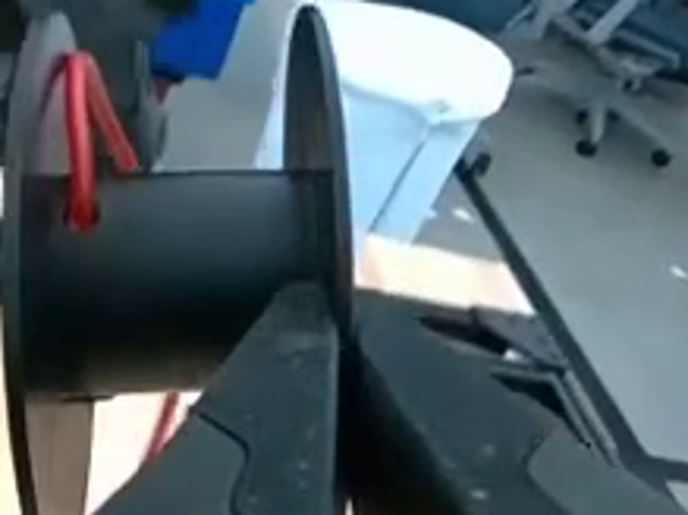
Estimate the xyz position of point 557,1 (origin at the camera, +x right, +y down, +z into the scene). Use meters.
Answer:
(0.675, -0.824, 3.263)

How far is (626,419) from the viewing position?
2299 mm

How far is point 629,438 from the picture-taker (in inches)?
88.33

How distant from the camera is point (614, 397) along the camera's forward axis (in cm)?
235.2

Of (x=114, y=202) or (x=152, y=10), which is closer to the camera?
(x=114, y=202)

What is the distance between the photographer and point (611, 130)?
3.931 meters

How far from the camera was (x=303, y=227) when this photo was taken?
0.402ft

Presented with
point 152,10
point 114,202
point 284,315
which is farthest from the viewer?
point 152,10

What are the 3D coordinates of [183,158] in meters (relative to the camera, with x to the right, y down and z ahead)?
(-0.396, -0.244, 2.449)

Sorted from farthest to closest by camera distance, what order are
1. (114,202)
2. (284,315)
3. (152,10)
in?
(152,10), (114,202), (284,315)

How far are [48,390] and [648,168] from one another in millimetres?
3792

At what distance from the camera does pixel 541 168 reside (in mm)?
3381

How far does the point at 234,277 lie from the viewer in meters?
0.119

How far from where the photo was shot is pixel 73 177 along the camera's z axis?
0.392 ft

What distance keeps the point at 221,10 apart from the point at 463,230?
42.76 inches

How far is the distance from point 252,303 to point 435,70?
1.727m

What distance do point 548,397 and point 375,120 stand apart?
1093 millimetres

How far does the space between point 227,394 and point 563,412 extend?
2.212 ft

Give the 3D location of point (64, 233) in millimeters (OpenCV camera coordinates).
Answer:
(-34, -3, 119)

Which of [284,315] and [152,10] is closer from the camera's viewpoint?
[284,315]

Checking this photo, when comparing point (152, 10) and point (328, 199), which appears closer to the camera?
point (328, 199)

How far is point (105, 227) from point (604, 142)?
3.815 meters

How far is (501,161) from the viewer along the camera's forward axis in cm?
330.6
